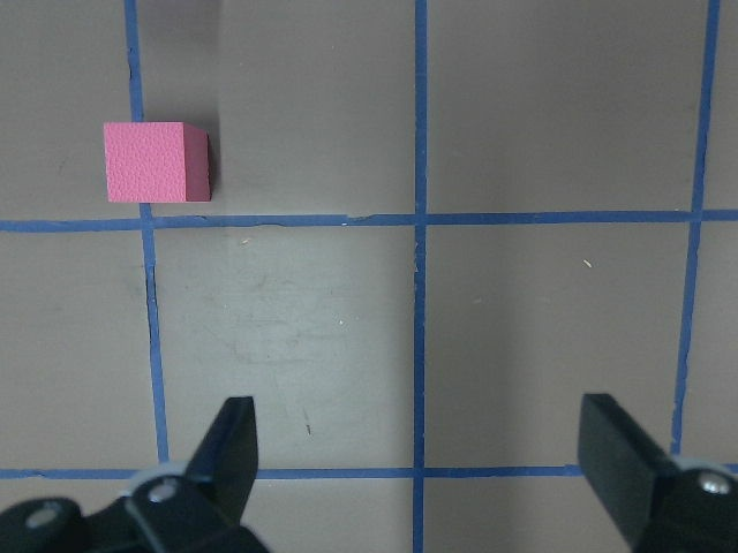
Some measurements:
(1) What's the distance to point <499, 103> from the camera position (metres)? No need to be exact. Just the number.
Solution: 0.45
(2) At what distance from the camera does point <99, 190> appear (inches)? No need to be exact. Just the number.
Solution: 18
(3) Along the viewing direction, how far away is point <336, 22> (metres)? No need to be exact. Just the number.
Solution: 0.45
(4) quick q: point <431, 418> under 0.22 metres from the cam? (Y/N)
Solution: N
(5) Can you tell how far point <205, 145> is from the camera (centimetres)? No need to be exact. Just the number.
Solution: 46
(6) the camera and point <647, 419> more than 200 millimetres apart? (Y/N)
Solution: Y
